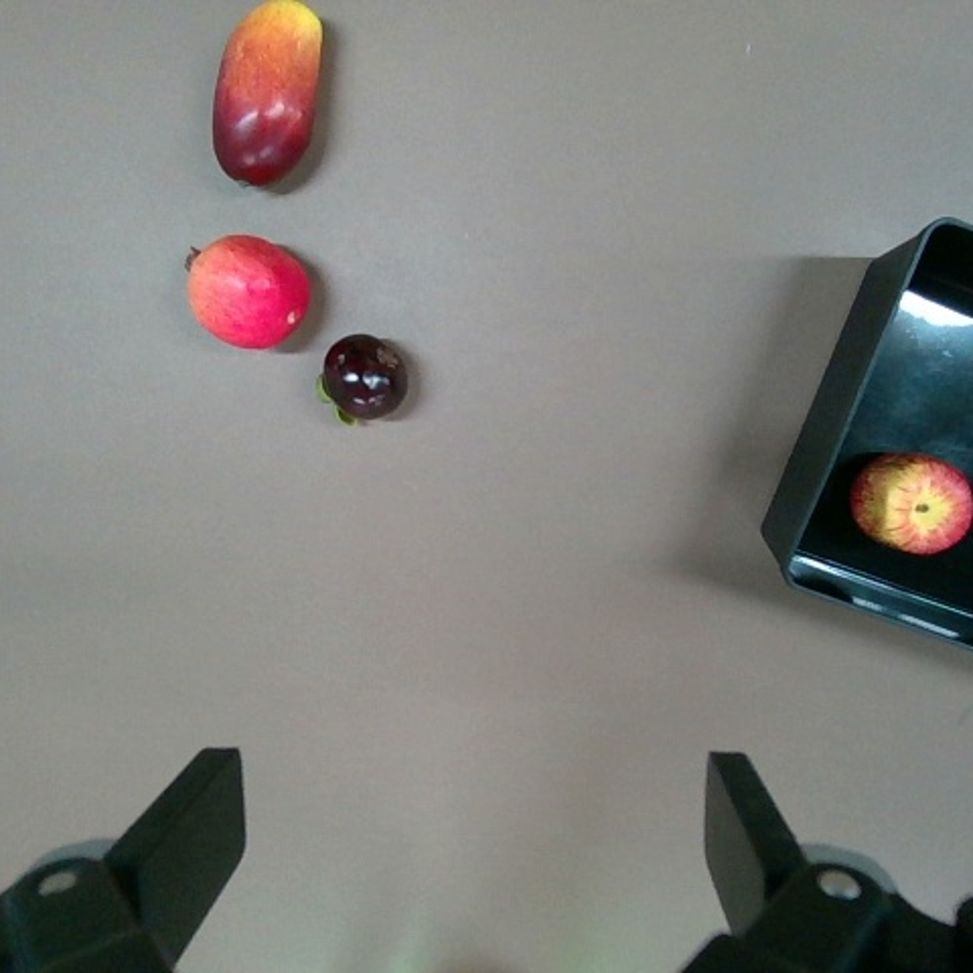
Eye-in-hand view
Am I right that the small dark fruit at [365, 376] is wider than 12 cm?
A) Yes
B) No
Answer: B)
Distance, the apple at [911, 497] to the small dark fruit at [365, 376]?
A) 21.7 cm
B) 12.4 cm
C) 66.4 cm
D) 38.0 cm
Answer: D)
